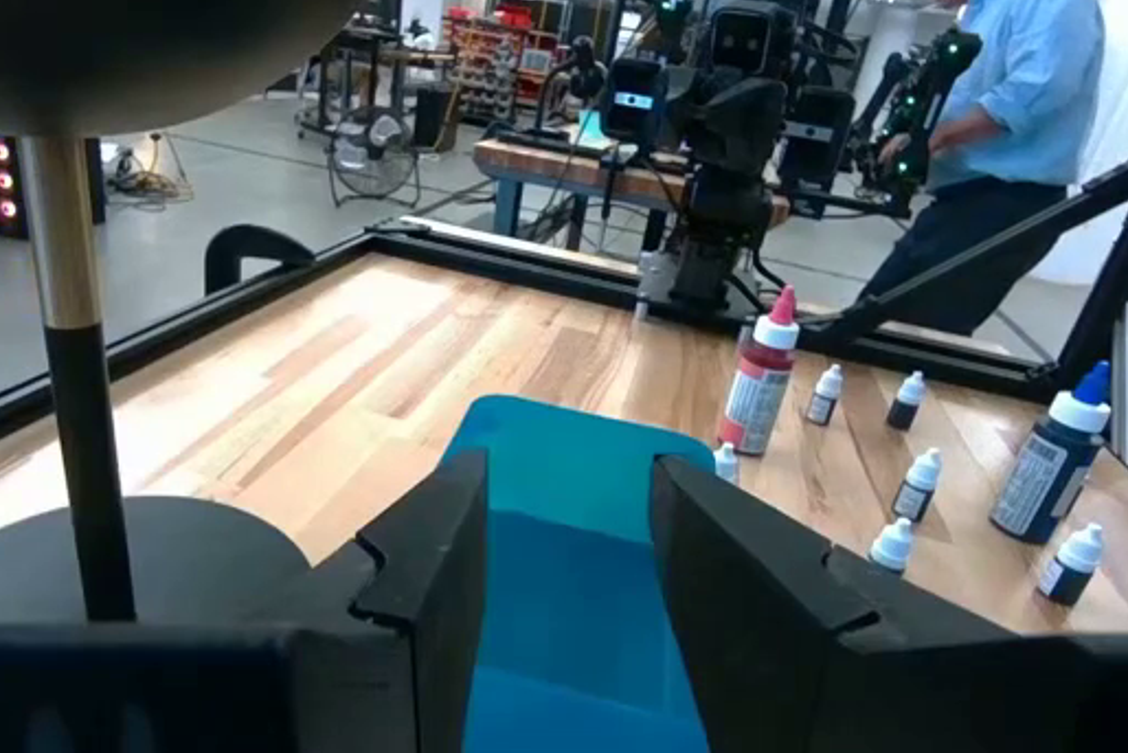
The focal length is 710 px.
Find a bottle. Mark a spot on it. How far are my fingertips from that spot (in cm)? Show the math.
Where the fingertips would meet: pixel (584, 489), depth ≈ 11.0 cm
Bottle: pixel (1063, 446), depth ≈ 42.7 cm
Ahead = object depth - fingertip depth = 42.7 - 11.0 = 31.7 cm
Right of the fingertips ≈ 32.0 cm
Down from the fingertips ≈ 3.0 cm
Straight-line distance = √(ahead² + right² + down²) = √(31.7² + 32.0² + 3.0²) = 45.1 cm
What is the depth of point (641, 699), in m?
0.298
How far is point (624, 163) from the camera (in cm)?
178.6
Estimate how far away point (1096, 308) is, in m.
0.649
